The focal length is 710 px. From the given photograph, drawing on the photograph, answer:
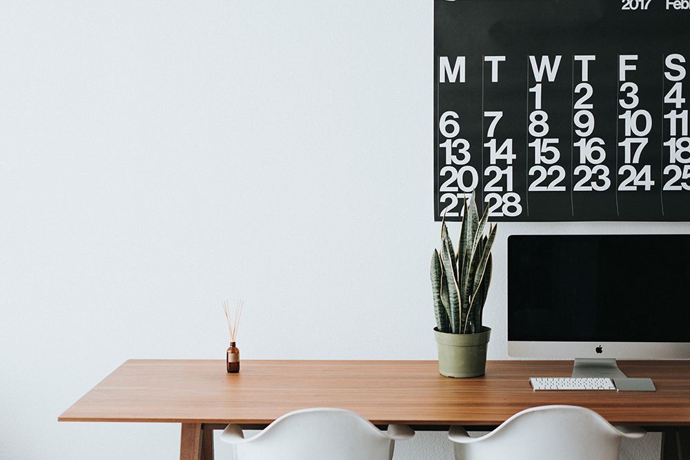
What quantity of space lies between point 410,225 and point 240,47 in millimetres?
926

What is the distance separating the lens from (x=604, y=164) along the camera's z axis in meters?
2.56

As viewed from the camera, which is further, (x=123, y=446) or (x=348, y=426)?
(x=123, y=446)

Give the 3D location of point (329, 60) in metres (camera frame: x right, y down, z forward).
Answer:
(-0.06, -0.63, 2.64)

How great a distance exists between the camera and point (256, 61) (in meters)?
2.66

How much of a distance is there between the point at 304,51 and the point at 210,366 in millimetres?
1204

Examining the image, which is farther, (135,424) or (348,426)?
(135,424)

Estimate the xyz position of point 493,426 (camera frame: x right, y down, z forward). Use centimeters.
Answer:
(44, 58, 210)

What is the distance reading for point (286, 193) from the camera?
2.68m

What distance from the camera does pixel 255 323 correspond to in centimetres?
271

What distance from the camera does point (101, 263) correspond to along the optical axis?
8.94ft

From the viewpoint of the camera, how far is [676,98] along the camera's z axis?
2.54m

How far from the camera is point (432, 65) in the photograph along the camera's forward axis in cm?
262

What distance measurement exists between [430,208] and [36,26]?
5.39 ft

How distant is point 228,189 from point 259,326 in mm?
537

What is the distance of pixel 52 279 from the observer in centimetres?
273

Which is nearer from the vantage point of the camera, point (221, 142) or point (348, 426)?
point (348, 426)

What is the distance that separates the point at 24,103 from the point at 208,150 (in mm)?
735

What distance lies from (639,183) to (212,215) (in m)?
1.58

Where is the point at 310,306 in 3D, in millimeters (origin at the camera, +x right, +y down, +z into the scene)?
(-130, 292, 2701)

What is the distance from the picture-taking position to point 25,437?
9.12ft
